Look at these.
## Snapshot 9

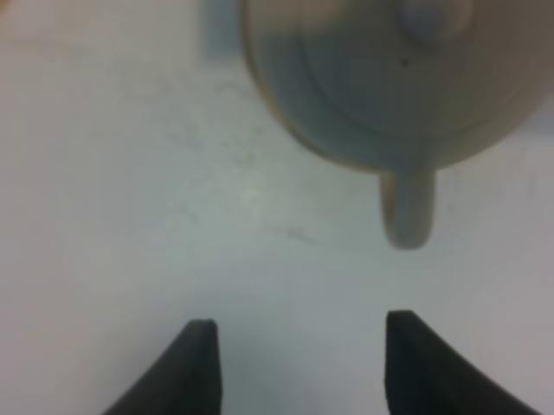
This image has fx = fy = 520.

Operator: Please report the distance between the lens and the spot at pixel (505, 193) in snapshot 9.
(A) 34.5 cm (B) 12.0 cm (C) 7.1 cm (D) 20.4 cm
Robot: D
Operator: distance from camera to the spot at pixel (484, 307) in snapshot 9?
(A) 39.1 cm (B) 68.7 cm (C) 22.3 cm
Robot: C
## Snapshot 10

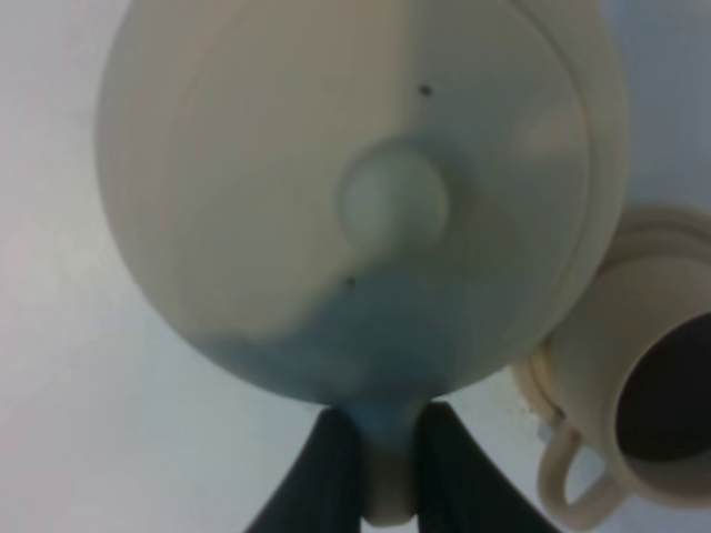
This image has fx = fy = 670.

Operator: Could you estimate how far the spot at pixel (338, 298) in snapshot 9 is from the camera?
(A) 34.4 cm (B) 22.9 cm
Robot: B
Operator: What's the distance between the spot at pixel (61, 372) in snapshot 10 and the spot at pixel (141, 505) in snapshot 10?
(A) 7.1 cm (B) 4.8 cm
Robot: B
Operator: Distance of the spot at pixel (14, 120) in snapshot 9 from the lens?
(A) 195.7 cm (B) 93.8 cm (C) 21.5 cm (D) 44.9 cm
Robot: C
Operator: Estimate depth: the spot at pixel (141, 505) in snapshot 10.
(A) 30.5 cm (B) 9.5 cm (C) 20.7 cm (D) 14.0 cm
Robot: C
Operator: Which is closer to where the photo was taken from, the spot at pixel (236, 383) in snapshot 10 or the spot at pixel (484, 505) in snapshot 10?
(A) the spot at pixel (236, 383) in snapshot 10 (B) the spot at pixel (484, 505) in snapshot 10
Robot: B
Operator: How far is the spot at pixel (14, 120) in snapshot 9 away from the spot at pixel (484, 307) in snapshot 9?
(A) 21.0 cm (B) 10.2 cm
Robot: A
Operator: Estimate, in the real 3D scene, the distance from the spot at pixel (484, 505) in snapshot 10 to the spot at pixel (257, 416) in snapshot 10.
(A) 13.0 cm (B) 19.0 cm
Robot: A
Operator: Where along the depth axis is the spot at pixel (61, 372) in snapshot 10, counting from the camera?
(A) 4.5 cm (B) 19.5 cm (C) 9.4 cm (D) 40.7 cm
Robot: B
